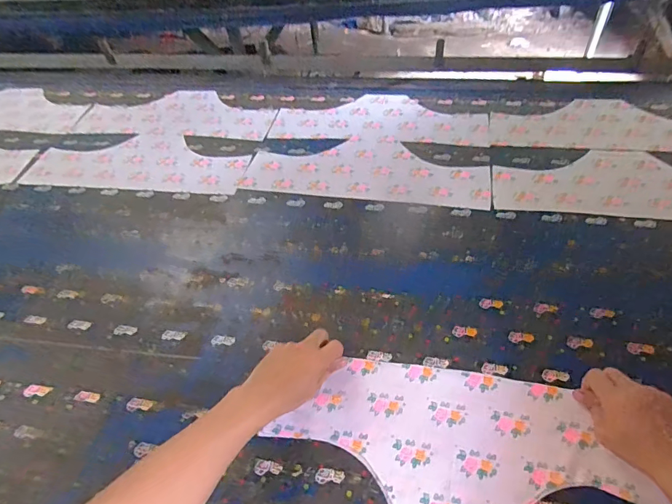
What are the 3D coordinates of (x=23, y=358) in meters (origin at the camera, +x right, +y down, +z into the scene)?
(-0.451, 0.154, 0.641)

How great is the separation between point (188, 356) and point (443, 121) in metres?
0.681

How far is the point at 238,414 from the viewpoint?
0.434m

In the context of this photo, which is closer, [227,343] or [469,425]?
[469,425]

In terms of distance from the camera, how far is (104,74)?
50.08 inches

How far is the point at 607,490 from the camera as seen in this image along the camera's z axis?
41.7cm

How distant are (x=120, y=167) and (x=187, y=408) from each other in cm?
59.0

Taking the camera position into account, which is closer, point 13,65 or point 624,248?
point 624,248

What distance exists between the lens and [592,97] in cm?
87.9

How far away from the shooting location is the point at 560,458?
0.446 m

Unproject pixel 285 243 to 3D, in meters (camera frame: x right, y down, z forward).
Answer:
(-0.084, -0.014, 0.712)

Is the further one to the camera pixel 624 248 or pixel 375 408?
pixel 624 248

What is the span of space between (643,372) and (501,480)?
0.237 m

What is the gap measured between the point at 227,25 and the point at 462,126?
4.574 feet

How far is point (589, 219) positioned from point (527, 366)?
30.8cm

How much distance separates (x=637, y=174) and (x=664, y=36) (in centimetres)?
116.7

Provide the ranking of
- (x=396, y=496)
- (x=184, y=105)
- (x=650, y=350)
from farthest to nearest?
(x=184, y=105) → (x=650, y=350) → (x=396, y=496)

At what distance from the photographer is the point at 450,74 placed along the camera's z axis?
103.3 centimetres

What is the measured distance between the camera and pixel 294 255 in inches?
27.19

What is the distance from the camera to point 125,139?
100.3 cm

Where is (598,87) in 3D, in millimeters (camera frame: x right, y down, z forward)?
(618, -387, 916)

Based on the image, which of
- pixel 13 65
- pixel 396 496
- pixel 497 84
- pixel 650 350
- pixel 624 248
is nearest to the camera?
pixel 396 496

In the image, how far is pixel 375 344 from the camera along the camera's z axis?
0.576m
